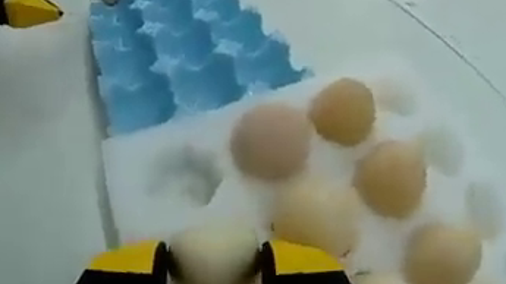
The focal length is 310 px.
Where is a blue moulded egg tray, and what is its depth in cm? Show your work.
Position in the image: (179, 51)
Edge pixels: (95, 66), (262, 18)
Span in pixels = sqrt((262 - 95)^2 + (66 - 18)^2) = 174 px
Physical span ≈ 14.6 cm
Distance from the camera = focal length * physical span / span in pixels = 310 * 14.6 / 174 = 26.0 cm
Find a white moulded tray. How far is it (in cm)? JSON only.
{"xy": [154, 213], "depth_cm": 14.4}
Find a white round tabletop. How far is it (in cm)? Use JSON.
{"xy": [18, 161], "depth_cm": 20.1}
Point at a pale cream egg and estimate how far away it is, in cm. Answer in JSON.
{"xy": [211, 265], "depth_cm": 9.8}
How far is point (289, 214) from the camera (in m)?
0.127
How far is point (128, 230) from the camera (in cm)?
13.8
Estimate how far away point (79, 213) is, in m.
0.174
